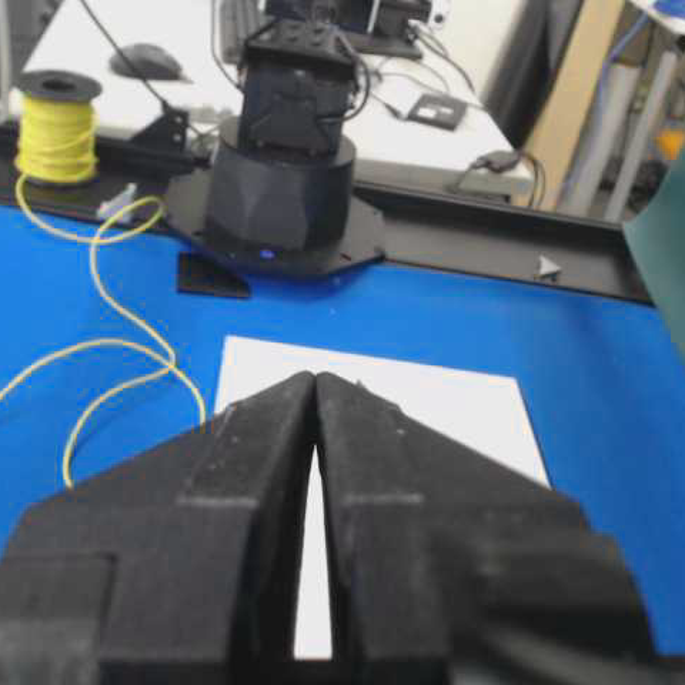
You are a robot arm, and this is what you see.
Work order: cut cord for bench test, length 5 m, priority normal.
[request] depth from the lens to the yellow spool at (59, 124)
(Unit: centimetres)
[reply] 85.4 cm
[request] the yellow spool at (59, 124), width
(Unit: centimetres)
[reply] 6.9 cm
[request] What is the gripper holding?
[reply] The gripper doesn't appear to be holding anything.
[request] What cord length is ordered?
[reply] 5 m
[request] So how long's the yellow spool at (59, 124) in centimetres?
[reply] 10.8 cm
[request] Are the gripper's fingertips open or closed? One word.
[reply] Closed
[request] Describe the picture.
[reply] A black gripper points across a blue work surface with a white sheet on it, toward a black robot base, a spool of yellow cord and a cluttered white desk behind.
